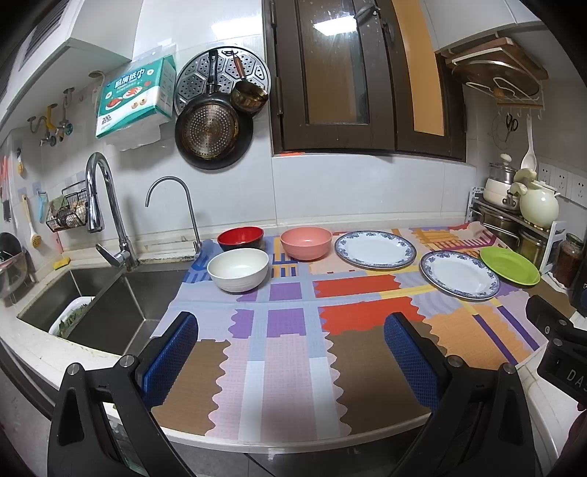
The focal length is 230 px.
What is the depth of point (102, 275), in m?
0.552
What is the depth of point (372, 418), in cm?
18.6
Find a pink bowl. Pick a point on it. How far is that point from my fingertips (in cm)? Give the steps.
Where the fingertips would meet: at (290, 307), depth ≈ 13.1 cm
Pink bowl: at (314, 237), depth ≈ 58.3 cm
Ahead = object depth - fingertip depth = 58.3 - 13.1 = 45.2 cm
Right of the fingertips ≈ 6.3 cm
Down from the fingertips ≈ -6.4 cm
Total distance = sqrt(ahead^2 + right^2 + down^2) = sqrt(45.2^2 + 6.3^2 + (-6.4)^2) = 46.1 cm
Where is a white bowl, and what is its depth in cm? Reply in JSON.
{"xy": [239, 264], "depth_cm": 49.0}
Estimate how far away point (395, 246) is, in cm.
56.5
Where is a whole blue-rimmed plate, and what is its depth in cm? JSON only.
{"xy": [369, 249], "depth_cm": 56.1}
